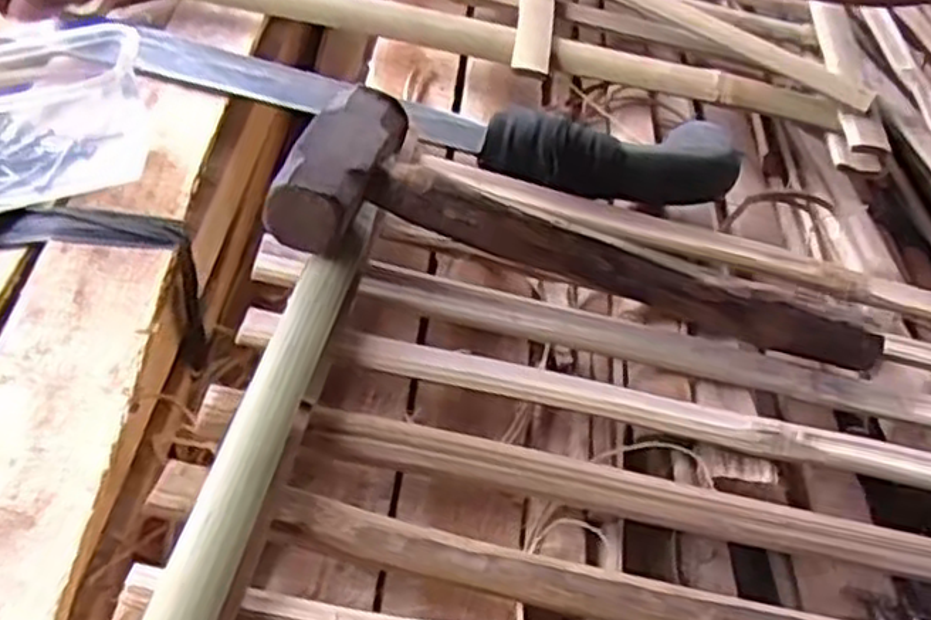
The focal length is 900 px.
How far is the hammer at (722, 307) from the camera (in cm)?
40.4
